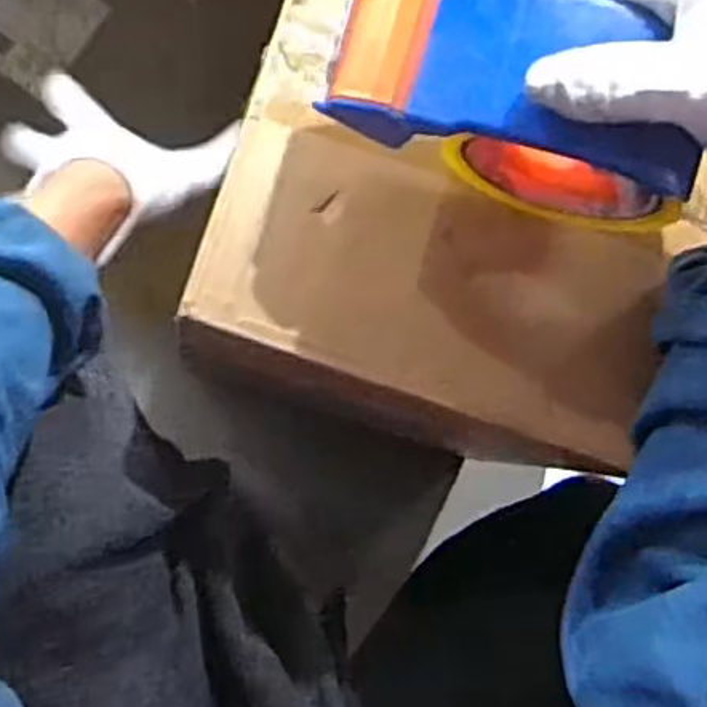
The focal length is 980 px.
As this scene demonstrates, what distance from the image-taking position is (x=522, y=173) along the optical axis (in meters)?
0.431

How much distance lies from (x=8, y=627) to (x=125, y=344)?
319 millimetres

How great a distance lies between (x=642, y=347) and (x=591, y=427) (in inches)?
1.92

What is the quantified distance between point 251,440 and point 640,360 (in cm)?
39.8

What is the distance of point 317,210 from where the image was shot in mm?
427

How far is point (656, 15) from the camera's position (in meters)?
0.350

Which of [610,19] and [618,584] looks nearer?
[610,19]

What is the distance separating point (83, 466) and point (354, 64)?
0.234 meters

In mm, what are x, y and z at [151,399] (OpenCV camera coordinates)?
(-159, 36, 760)

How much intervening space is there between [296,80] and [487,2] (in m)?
0.104

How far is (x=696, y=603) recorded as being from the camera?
385mm

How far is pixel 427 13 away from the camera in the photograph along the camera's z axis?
0.360 meters

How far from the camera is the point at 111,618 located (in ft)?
1.622

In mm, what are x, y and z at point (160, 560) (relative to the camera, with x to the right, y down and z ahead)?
(-103, 110, 514)

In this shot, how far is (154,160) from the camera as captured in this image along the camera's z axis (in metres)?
0.538

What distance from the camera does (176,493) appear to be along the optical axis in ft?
1.768

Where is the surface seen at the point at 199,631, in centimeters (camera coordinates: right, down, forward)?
(-8.3, 14.8, 51.6)

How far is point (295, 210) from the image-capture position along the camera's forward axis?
16.76 inches

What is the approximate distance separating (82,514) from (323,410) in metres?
0.346
